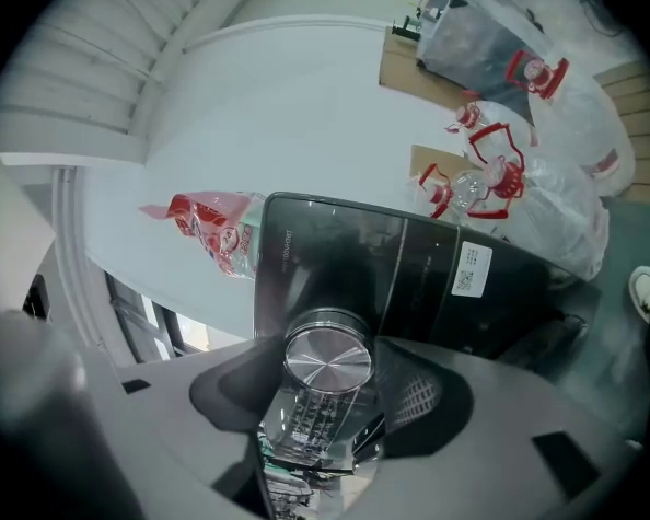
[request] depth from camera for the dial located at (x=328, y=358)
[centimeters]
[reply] I'd estimate 9.7 cm.
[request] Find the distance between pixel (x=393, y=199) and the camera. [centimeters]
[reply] Its depth is about 81.9 cm.
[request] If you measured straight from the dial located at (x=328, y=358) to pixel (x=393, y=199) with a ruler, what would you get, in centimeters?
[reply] Approximately 89.6 cm.
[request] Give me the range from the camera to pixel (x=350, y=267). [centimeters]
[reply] It's about 10.7 cm away.
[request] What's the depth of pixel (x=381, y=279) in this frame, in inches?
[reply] I'd say 4.1 in.
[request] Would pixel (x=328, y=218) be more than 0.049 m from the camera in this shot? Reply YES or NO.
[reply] YES
